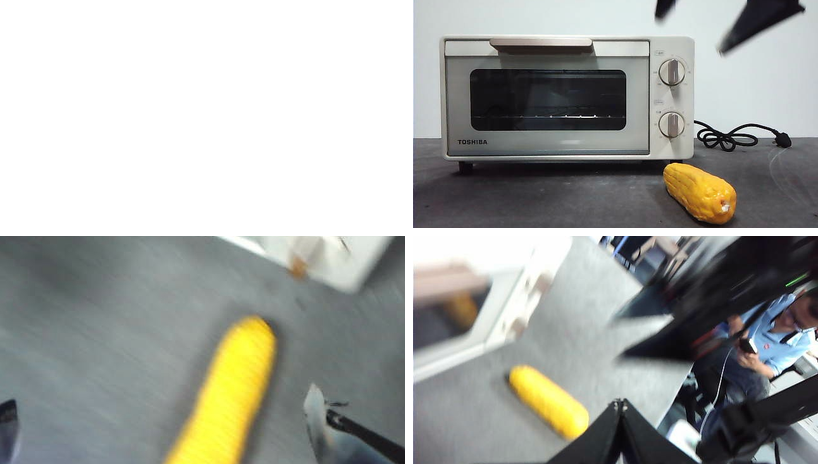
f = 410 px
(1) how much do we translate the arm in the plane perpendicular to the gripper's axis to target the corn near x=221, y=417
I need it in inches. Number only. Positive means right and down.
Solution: [1.4, 3.2]
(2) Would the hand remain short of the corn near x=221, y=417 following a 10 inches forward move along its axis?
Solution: No.
